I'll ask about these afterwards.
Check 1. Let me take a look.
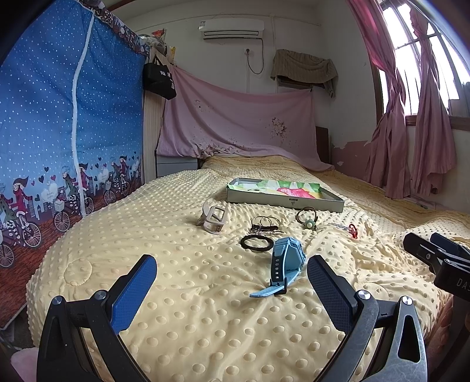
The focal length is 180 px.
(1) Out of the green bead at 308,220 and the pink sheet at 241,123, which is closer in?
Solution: The green bead.
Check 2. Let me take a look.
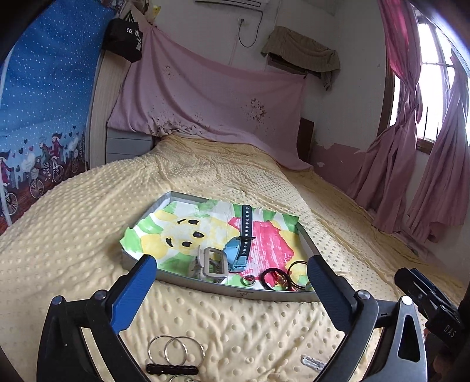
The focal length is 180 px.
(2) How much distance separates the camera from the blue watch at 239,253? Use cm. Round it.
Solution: Roughly 26 centimetres.
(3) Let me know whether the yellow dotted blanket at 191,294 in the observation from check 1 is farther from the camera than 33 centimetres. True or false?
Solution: False.
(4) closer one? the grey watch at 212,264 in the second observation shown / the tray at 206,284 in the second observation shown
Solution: The tray.
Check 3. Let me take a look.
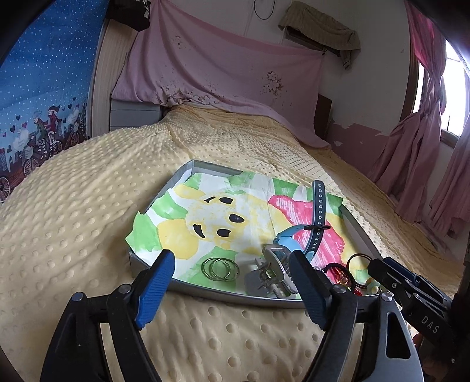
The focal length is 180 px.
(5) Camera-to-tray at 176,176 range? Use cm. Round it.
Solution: Roughly 27 centimetres.
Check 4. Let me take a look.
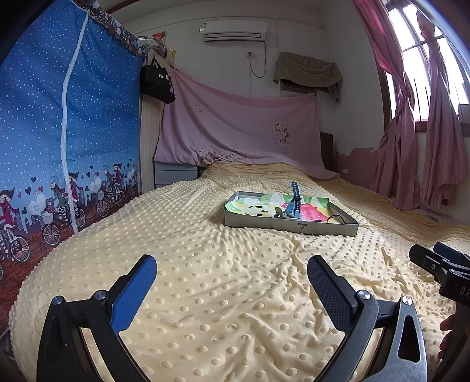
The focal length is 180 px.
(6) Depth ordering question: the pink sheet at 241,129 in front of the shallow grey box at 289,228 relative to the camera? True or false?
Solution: False.
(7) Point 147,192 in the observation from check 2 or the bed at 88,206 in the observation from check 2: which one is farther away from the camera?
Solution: Point 147,192 in the observation from check 2.
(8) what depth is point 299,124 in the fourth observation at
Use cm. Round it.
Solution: Roughly 174 centimetres.
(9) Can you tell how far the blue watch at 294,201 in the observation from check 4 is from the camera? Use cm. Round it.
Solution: Roughly 43 centimetres.
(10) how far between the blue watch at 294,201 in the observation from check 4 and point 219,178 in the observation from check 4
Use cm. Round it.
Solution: Roughly 74 centimetres.
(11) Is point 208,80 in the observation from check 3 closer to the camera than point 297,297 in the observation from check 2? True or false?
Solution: False.
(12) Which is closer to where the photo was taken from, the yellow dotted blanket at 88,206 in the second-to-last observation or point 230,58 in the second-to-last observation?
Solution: The yellow dotted blanket at 88,206 in the second-to-last observation.
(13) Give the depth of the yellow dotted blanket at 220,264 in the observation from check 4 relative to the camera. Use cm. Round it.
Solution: Roughly 27 centimetres.
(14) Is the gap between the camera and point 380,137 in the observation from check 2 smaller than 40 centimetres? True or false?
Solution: False.
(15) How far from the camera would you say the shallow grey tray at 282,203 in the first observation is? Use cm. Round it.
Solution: Roughly 46 centimetres.
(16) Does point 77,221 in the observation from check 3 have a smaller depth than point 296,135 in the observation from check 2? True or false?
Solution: True.
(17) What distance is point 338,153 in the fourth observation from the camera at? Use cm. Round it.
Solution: Roughly 174 centimetres.
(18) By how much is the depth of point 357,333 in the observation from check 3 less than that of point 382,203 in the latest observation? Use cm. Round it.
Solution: 72 centimetres.
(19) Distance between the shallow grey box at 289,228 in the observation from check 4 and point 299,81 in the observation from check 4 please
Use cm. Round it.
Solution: Roughly 191 centimetres.
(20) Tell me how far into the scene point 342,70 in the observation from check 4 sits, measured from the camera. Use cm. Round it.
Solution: Roughly 132 centimetres.
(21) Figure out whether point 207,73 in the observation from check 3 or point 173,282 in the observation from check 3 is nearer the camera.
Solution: Point 173,282 in the observation from check 3.
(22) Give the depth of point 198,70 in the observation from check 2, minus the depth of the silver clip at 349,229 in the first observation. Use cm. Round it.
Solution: 96 centimetres.
